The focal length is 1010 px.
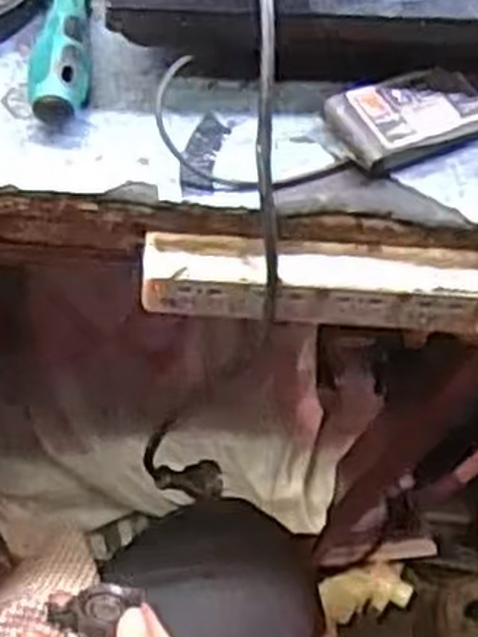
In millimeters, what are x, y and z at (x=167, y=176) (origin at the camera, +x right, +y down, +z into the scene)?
(-36, -72, 503)

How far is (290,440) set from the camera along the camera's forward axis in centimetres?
98.9

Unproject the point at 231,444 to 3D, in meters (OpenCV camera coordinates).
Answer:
(-0.009, 0.120, 0.998)

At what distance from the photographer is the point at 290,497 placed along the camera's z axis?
100.5 centimetres

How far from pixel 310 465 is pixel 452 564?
1.101ft

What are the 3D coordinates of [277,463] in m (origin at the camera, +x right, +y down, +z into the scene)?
(0.034, 0.137, 0.996)

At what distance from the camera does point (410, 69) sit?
21.52 inches

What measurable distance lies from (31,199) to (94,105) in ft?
0.228

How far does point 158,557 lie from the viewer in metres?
0.715

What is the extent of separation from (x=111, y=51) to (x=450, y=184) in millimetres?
195

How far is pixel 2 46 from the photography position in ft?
1.744

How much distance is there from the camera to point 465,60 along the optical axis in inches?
21.57

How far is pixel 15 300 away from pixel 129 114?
535mm

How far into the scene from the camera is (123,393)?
1.017m

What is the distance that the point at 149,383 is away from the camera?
3.274ft

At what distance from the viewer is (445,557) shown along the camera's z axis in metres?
1.251
